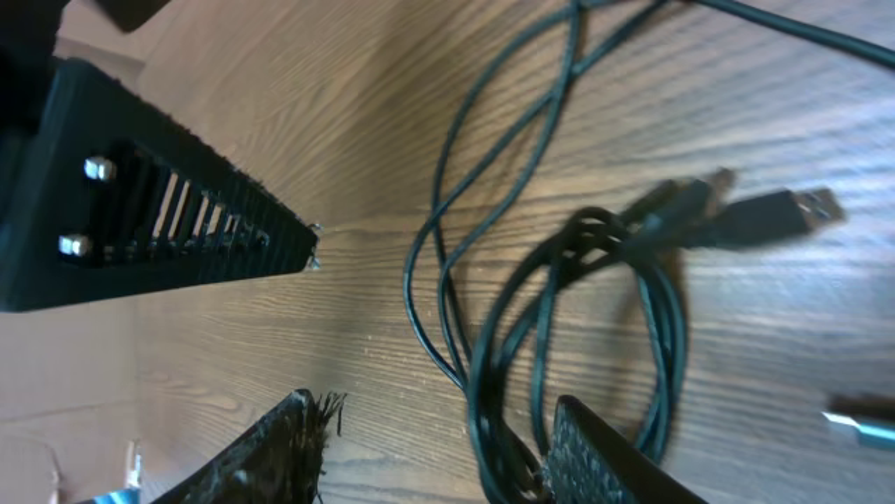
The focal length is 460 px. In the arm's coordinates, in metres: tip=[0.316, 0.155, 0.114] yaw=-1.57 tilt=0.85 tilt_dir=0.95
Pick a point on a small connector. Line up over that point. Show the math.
Small connector: pixel (772, 217)
Where the gripper would land: (649, 343)
Error right in the picture: about 0.042 m
Error up in the picture: about 0.049 m
Picture right, in the arm's axes = (cos(yaw), sin(yaw)) = (cos(-1.57), sin(-1.57)) = (0.001, -1.000)
Picture up, in the arm's axes = (-sin(yaw), cos(yaw)) = (1.000, 0.001)
Move = error right * picture right + error up * picture up = 0.042 * (0.001, -1.000) + 0.049 * (1.000, 0.001) = (0.049, -0.042) m
Goal = tip + move = (0.316, 0.155) + (0.049, -0.042) = (0.365, 0.113) m
Length of the move = sqrt(0.049^2 + (-0.042)^2) = 0.065 m
Already lined up (within 0.02 m)? 0.065 >= 0.02, so no
